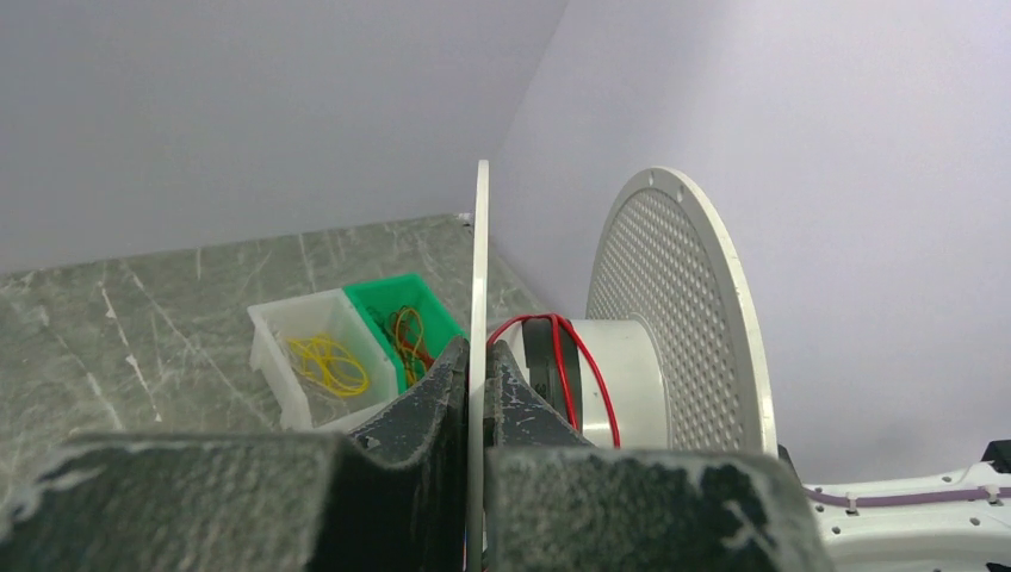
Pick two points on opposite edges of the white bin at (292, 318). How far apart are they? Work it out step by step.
Actual size ≈ 12.7 cm
Edges: (269, 383), (370, 332)
Size in pixels = √((370 - 269)² + (383 - 332)²) = 113 px
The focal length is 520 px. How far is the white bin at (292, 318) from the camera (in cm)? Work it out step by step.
Depth = focal length × actual size / size in pixels = 520 × 12.7 / 113 = 58.4 cm
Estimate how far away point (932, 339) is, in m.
0.61
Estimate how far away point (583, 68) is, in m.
0.85
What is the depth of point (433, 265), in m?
0.92
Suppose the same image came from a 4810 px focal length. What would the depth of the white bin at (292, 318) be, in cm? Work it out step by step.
Depth = focal length × actual size / size in pixels = 4810 × 12.7 / 113 = 540.6 cm
